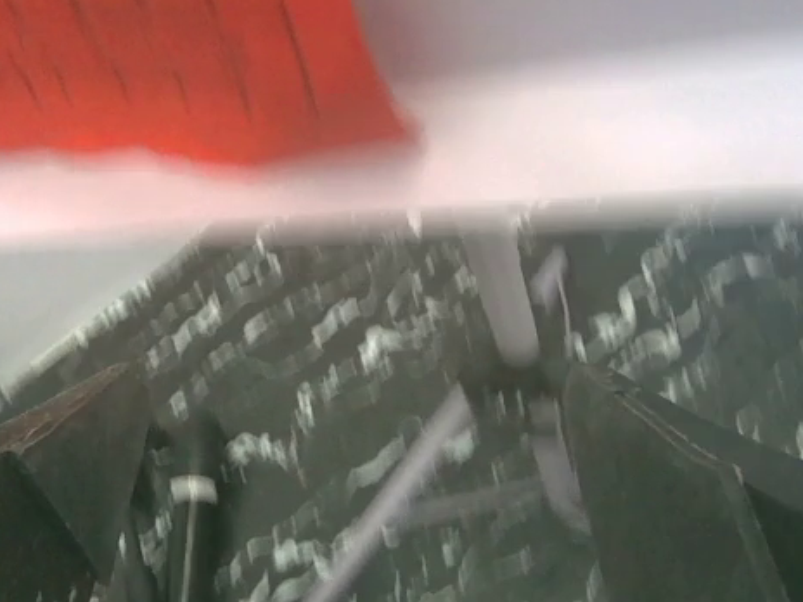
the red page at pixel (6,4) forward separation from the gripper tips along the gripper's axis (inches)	3.0
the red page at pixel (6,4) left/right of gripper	left
